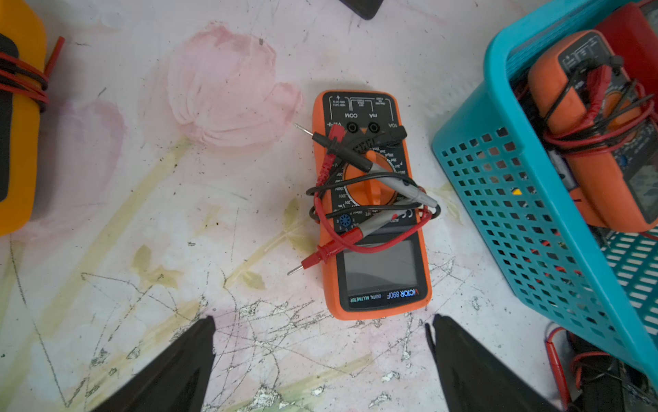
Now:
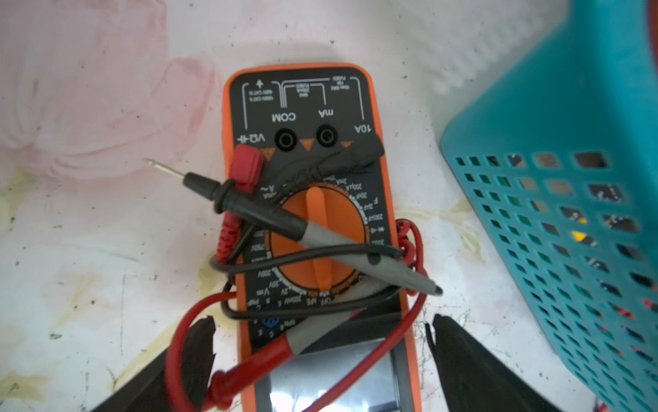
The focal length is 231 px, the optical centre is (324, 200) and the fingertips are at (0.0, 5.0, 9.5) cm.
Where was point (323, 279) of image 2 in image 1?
[375, 199]
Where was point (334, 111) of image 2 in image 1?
[377, 115]
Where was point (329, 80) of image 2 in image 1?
[374, 99]
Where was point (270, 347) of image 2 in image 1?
[347, 234]
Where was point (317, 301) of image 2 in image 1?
[371, 214]
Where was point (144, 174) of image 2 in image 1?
[256, 146]
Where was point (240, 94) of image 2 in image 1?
[328, 101]
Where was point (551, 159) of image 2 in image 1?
[488, 136]
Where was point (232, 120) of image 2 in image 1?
[324, 114]
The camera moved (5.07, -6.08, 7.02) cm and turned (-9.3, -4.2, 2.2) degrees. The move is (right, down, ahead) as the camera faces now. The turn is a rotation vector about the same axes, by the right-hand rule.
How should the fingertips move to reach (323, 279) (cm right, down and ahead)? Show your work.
Match in image 1: (375, 199)
Lens distortion: small
With the camera's turn undone = (375, 199) rotated by (9.3, 4.2, -2.2) degrees = (393, 158)
Parallax in y = 158 - 279 = -121 px
Pixels from centre = 158 - 200 = -42 px
Depth = (focal length × move down - pixels from centre × move ahead) / parallax = (231 × (-6.08) - (-42) × 7.02) / (-121) = (-1404.48 - (-294.84)) / (-121) = -1109.64 / (-121) = 9.2 cm
Right of the camera ≈ -0.1 cm
Down from the camera ≈ 2.9 cm
From the fingertips = (right, down, depth) - fingertips = (-0.1, 2.9, 9.2) - (0.0, 5.0, 9.5) = (-0.1, -2.1, -0.3) cm
Is that point where the fingertips would close? no
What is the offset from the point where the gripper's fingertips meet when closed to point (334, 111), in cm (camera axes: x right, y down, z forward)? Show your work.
Match in image 1: (377, 115)
Lens distortion: small
With the camera's turn undone = (377, 115) rotated by (9.3, 4.2, -2.2) degrees = (396, 64)
Parallax in x = 396 - 334 = 62 px
Pixels from centre = 396 - 324 = 72 px
Depth = (focal length × move right - pixels from centre × move ahead) / parallax = (231 × 5.07 - 72 × 7.02) / 62 = (1171.17 - 505.44) / 62 = 665.73 / 62 = 10.7 cm
Right of the camera ≈ 0.5 cm
Down from the camera ≈ -3.8 cm
From the fingertips = (right, down, depth) - fingertips = (0.5, -3.8, 10.7) - (0.0, 5.0, 9.5) = (0.5, -8.8, 1.2) cm
Is that point where the fingertips would close? no
